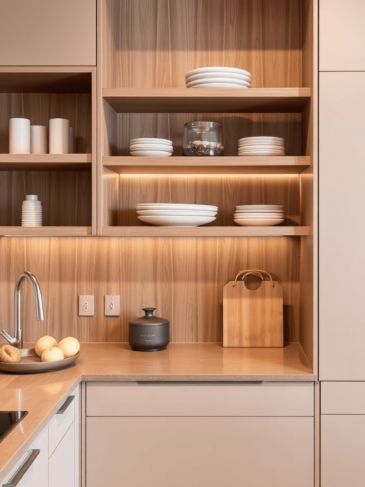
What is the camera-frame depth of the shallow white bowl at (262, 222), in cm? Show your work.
Edge pixels: (234, 222), (283, 222)
True size across the view ≈ 20.5 cm
Size in pixels = 283 - 234 = 49 px
Focal length ≈ 610 px
Depth = focal length * true size / size in pixels = 610 * 20.5 / 49 = 255.2 cm
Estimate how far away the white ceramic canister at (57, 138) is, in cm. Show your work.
Edge pixels: (59, 118), (59, 153)
True size across the view ≈ 14.7 cm
Size in pixels = 153 - 118 = 35 px
Depth = focal length * true size / size in pixels = 610 * 14.7 / 35 = 256.2 cm
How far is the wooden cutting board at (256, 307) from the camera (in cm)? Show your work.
Edge pixels: (253, 269), (253, 346)
True size across the view ≈ 34.3 cm
Size in pixels = 346 - 269 = 77 px
Depth = focal length * true size / size in pixels = 610 * 34.3 / 77 = 271.7 cm
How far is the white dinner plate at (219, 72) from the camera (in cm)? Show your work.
Edge pixels: (187, 72), (251, 75)
True size across the view ≈ 25.8 cm
Size in pixels = sqrt((251 - 187)^2 + (75 - 72)^2) = 64 px
Depth = focal length * true size / size in pixels = 610 * 25.8 / 64 = 245.9 cm
